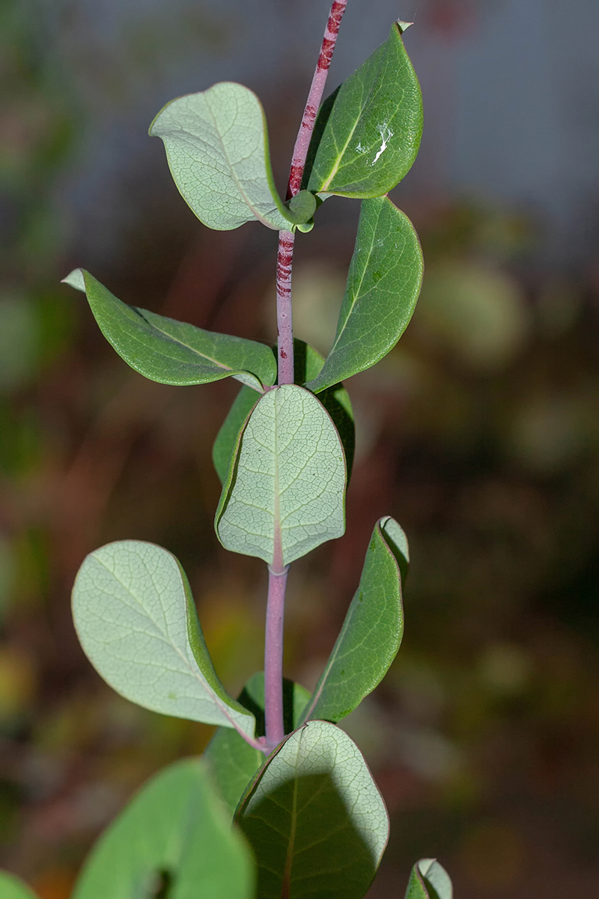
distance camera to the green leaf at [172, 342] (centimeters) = 21.5
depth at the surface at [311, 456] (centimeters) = 20.0
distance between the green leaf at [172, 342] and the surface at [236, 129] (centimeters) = 4.6
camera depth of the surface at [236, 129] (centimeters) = 18.3
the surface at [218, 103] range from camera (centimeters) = 18.1
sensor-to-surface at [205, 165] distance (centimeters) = 19.6
